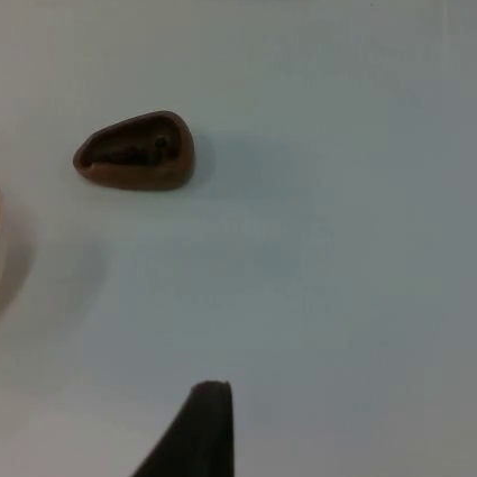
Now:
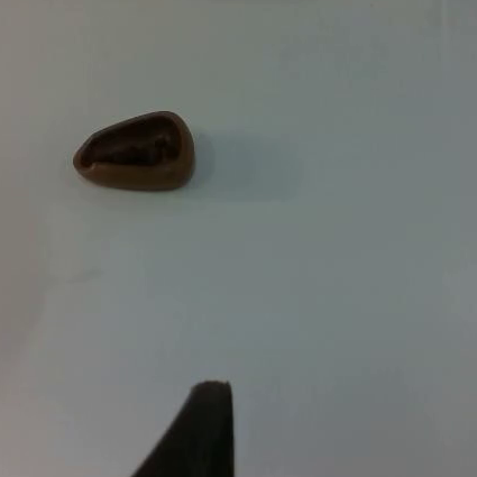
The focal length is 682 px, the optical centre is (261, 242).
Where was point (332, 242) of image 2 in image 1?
[333, 243]
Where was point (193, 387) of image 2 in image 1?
[193, 387]
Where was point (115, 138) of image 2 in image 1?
[114, 138]
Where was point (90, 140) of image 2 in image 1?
[89, 140]
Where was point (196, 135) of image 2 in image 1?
[196, 134]
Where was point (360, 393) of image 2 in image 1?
[361, 394]
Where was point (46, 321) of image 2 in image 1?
[46, 322]
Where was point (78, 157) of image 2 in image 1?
[77, 157]
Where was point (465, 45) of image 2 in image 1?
[465, 44]
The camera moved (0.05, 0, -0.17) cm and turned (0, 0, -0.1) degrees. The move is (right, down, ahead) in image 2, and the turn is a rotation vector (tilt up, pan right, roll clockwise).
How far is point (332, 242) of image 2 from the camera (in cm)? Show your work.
Match in image 1: (333, 243)
Lens distortion: small
Without the rotation = (333, 243) rotated by (0, 0, 0.1) degrees = (333, 243)
Parallax in x = 333 - 332 = 1 px, too small to triangulate
Depth by eye: about 49.8 cm
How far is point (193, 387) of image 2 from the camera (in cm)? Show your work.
Match in image 1: (193, 387)
Lens distortion: small
Without the rotation = (193, 387) rotated by (0, 0, 0.1) degrees = (193, 387)
Parallax in x = 193 - 193 = 0 px, too small to triangulate
Depth by eye: about 42.5 cm
